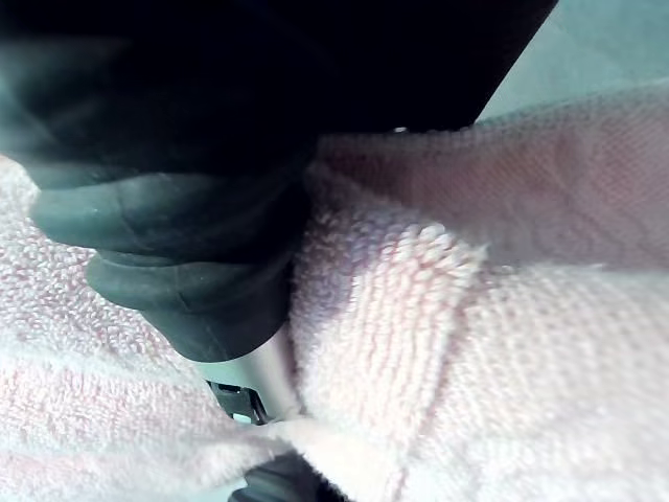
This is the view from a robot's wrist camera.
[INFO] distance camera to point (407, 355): 0.07 metres
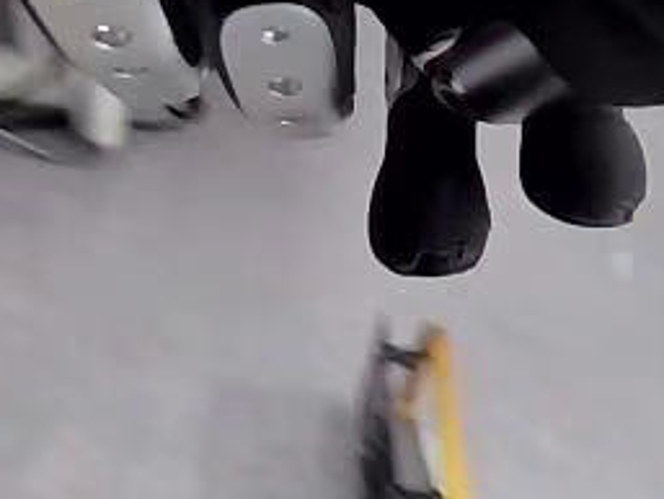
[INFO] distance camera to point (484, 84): 0.09 metres
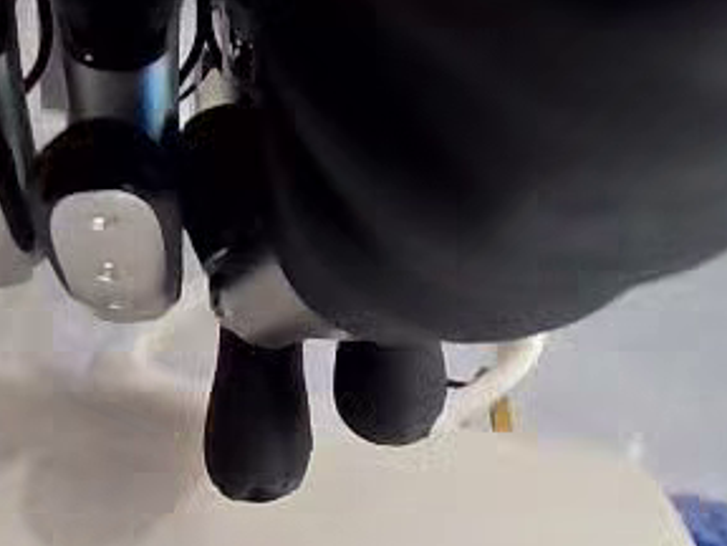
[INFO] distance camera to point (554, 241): 0.07 metres
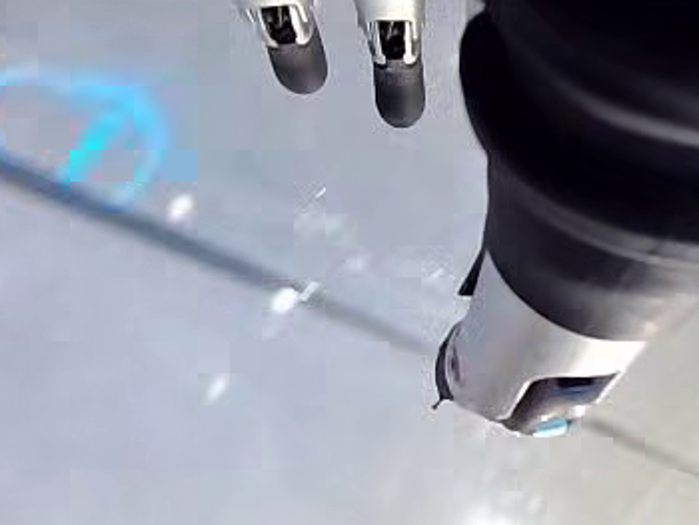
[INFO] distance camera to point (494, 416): 0.12 metres
